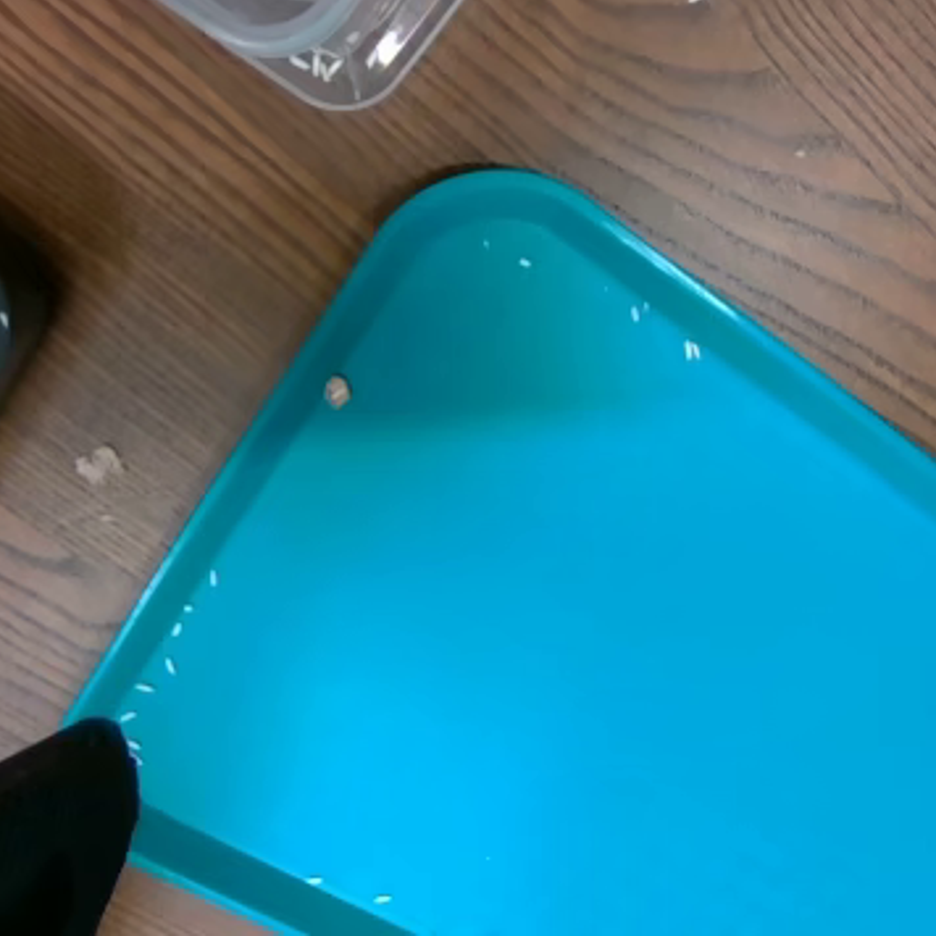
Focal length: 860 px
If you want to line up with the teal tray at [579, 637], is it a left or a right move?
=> right
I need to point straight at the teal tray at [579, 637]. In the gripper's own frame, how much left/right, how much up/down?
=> right by 0.5 in, then down by 5.2 in
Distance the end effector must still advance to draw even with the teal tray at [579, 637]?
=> about 7.7 in
